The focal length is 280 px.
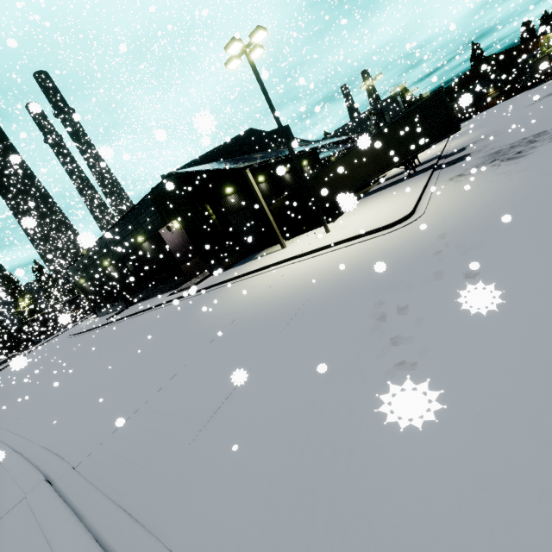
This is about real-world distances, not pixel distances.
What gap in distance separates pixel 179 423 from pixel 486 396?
17.1 ft

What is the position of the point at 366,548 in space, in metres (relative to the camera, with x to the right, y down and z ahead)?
(0.79, 2.38, 2.41)

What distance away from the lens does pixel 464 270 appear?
5.74m

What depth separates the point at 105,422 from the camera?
286 inches

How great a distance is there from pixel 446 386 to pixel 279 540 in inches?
101

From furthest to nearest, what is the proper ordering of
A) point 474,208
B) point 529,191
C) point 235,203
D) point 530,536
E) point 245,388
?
1. point 235,203
2. point 474,208
3. point 529,191
4. point 245,388
5. point 530,536

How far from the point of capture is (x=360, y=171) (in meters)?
20.8

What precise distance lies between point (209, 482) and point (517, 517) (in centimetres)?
344

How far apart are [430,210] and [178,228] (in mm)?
20425

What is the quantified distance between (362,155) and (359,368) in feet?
63.9

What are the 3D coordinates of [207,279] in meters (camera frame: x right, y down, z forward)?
(-5.44, 0.24, 21.89)

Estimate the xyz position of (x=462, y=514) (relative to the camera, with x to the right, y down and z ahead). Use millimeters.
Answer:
(1563, 1996, 2311)

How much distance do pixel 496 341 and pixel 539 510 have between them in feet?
6.87

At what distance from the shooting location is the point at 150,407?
6836 millimetres

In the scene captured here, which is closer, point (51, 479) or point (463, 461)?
point (463, 461)

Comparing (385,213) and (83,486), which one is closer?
(83,486)

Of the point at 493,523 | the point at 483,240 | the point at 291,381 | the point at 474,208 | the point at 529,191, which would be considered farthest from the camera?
the point at 474,208

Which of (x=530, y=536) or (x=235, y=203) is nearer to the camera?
(x=530, y=536)

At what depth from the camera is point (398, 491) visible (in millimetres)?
2689

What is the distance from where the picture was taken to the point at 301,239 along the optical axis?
17.7 meters

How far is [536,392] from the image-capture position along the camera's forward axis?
114 inches

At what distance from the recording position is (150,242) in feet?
81.3

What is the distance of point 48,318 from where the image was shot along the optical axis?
59.9 metres
